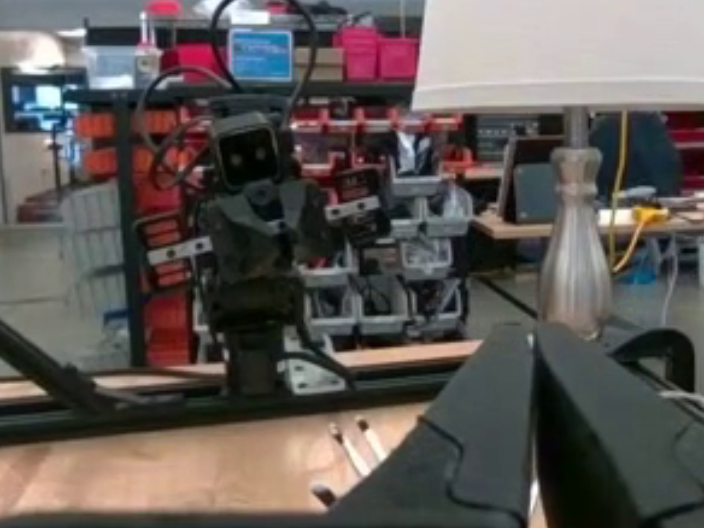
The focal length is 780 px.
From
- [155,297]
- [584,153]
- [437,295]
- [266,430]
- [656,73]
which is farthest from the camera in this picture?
[155,297]

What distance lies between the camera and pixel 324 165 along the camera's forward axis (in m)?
2.297

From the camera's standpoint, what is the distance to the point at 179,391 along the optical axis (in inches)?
30.51

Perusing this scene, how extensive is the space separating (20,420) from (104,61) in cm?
238.6

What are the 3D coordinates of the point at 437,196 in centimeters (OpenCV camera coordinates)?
(25.7, -20.1, 230.4)

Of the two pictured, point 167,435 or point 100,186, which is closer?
point 167,435

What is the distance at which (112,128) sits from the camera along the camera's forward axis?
2.674 m

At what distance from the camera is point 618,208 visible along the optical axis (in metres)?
2.519

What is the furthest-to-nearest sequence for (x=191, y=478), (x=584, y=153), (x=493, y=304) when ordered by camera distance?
(x=493, y=304) → (x=191, y=478) → (x=584, y=153)

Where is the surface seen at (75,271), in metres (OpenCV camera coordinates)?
(-0.938, 0.020, 2.830)

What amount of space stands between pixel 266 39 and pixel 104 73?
86.6 cm

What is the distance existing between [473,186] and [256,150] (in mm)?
2103

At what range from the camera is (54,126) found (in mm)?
5554

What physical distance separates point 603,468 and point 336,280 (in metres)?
2.265

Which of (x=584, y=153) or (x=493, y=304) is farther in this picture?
(x=493, y=304)

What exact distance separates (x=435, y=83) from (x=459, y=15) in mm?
52

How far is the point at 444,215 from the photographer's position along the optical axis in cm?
228.8

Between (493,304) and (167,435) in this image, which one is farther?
(493,304)

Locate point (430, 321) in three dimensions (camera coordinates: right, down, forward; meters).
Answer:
(0.237, 0.170, 2.322)

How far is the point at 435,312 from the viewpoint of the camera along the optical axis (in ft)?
7.750

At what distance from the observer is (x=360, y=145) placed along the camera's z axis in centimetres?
229.3

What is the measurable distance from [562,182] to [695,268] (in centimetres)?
452.8

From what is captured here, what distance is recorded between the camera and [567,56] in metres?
0.475
